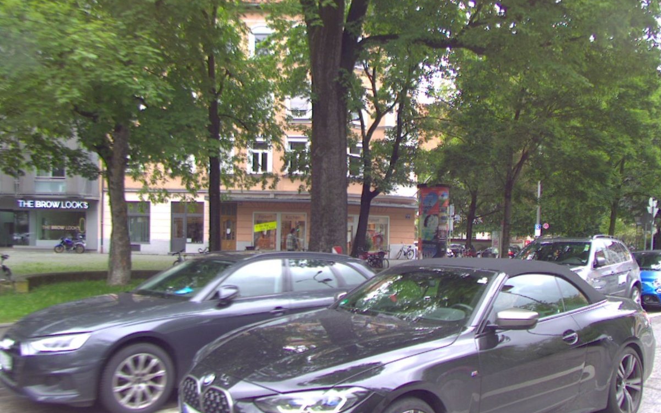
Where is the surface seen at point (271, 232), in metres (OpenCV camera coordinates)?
(-4.23, 1.83, 39.29)

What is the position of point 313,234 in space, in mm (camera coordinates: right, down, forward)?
(-426, 702, 13915)

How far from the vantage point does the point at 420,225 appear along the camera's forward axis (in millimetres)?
25634

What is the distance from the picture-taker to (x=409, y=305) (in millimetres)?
5334

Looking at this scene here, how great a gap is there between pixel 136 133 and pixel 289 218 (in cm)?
2452

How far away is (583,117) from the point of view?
20.8m

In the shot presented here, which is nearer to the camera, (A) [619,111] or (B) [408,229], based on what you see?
(A) [619,111]

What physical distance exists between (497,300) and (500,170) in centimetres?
1893

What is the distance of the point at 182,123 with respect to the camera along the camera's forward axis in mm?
11286

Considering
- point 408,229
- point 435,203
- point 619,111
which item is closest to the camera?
point 619,111

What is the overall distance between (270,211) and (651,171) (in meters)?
21.1

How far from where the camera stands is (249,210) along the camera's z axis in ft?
115

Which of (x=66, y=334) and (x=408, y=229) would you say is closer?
(x=66, y=334)

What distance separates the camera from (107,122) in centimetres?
1125

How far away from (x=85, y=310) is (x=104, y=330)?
0.50 metres

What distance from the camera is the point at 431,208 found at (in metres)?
25.2

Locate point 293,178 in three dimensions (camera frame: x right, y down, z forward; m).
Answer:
(-1.89, -1.38, 28.36)

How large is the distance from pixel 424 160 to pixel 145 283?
22.7m

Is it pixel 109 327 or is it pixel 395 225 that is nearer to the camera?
pixel 109 327

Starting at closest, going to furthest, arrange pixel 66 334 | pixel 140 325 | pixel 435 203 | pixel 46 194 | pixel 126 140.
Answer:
pixel 66 334 → pixel 140 325 → pixel 126 140 → pixel 435 203 → pixel 46 194

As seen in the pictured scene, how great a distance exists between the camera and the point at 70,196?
1341 inches

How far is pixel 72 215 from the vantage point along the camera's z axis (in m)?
40.7

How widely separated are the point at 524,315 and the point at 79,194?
34225 mm
